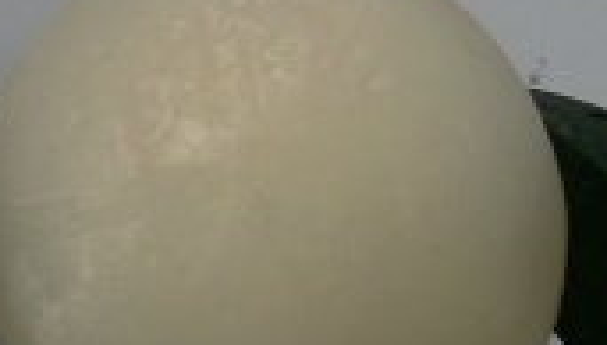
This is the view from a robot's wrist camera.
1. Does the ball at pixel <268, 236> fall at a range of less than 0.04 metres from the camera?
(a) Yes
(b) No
b
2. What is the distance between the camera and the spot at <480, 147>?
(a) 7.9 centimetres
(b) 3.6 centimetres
a
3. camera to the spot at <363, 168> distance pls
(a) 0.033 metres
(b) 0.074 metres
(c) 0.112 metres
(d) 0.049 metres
b
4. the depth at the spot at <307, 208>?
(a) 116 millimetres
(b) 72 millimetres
b
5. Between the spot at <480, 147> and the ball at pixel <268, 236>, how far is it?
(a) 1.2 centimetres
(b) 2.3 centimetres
b
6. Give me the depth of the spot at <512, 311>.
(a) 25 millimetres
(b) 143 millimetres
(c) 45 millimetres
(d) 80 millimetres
d
